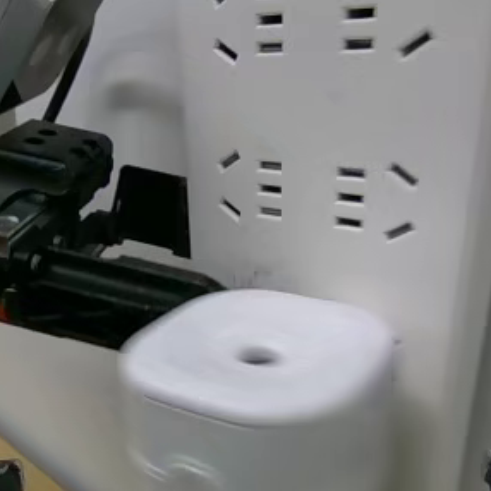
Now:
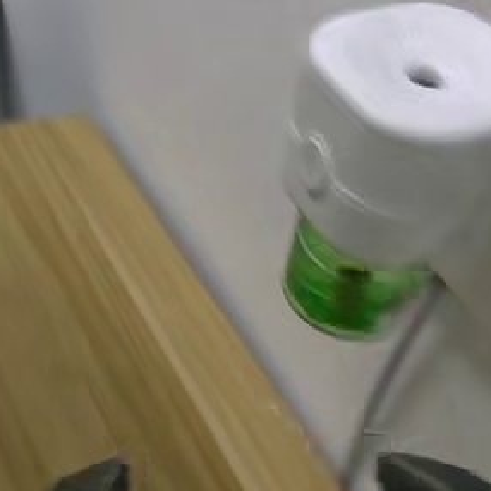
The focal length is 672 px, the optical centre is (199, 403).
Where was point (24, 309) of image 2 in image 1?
out of view
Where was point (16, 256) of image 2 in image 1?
out of view
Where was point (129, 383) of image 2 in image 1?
out of view
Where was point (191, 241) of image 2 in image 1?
[54, 460]
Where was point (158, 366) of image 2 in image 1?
out of view
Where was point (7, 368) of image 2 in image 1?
out of view
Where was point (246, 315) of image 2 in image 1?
out of view
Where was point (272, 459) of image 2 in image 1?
out of view
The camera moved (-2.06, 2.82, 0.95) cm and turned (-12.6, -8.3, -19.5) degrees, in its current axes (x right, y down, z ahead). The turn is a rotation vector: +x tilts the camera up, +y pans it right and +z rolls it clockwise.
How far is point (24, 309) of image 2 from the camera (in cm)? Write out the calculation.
In image 1: out of view, so can't triangulate
Depth by eye ~ 45.5 cm
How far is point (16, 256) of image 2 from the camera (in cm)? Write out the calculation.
In image 1: out of view, so can't triangulate
Depth by eye ~ 49.1 cm
